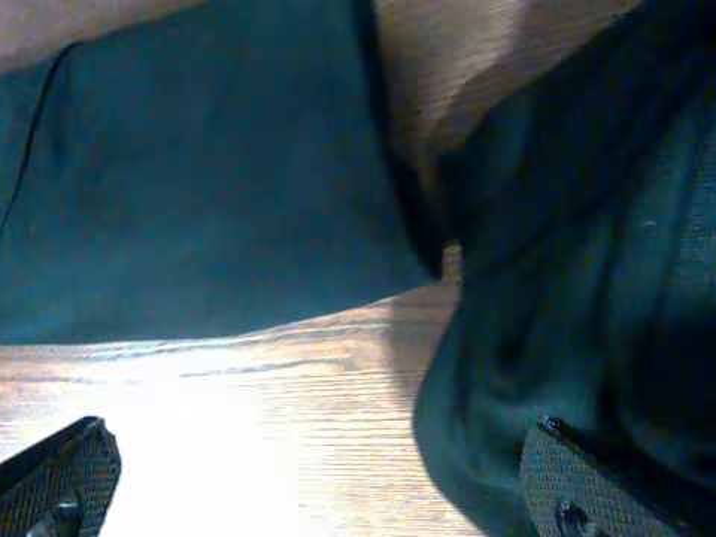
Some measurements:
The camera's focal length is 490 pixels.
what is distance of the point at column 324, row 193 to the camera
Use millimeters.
138 millimetres or so.

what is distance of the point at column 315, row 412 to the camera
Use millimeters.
167 millimetres or so.

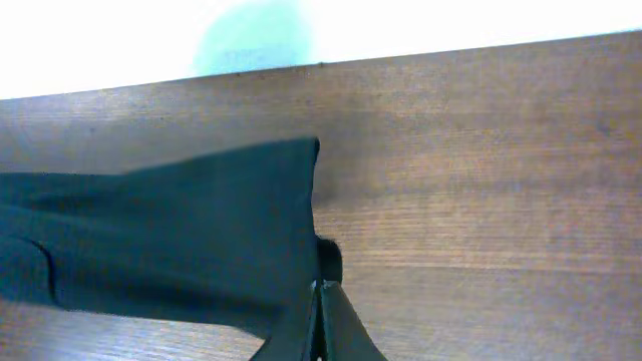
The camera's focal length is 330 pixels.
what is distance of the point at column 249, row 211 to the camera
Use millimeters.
221 millimetres or so.

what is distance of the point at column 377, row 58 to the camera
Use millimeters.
237 millimetres or so.

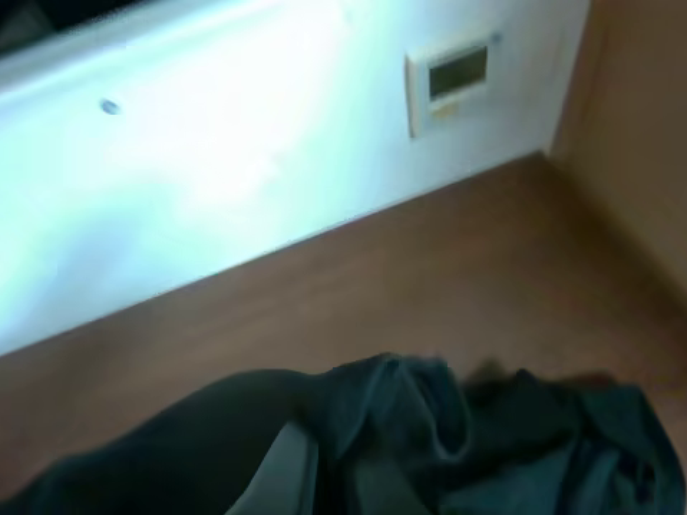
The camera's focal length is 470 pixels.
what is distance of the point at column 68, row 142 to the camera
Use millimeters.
511 millimetres or so.

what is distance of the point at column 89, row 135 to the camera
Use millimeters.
511 millimetres or so.

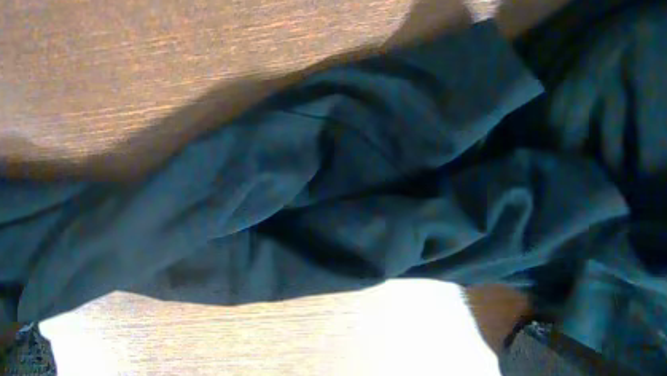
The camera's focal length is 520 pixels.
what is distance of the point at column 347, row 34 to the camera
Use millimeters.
279 millimetres or so.

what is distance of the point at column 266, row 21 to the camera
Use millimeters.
277 millimetres or so.

